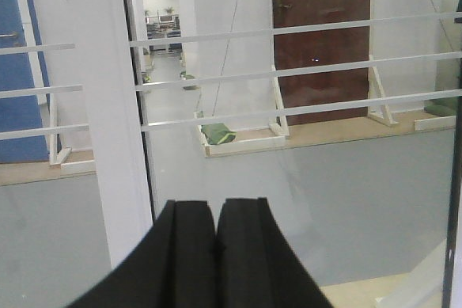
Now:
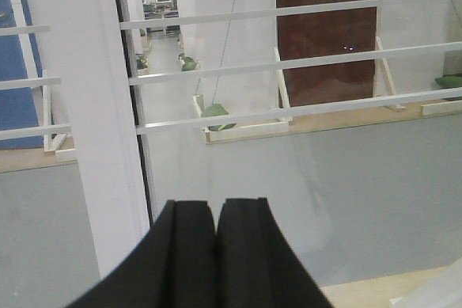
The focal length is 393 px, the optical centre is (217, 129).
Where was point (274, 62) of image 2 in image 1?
[271, 78]
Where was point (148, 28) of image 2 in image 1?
[151, 47]
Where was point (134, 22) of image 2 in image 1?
[140, 41]
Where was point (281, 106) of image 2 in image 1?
[278, 121]
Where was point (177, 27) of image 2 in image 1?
[179, 45]
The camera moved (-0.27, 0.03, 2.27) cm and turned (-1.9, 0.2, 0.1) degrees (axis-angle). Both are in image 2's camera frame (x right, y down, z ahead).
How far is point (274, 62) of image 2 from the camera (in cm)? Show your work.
Same point in image 1: (271, 78)
Lens distortion: small
Corrected for the turn = (271, 78) rotated by (1.9, -0.2, -0.1) degrees = (270, 65)
Shift in x = 270 - 274 = -4 px, too small to triangulate
Depth by eye ≈ 51.2 cm
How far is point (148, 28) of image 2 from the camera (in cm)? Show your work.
Same point in image 1: (151, 47)
Lens distortion: small
Corrected for the turn = (151, 47) rotated by (1.9, -0.2, -0.1) degrees = (149, 33)
Shift in y = 33 - 28 = 5 px, too small to triangulate
Depth by eye ≈ 51.1 cm
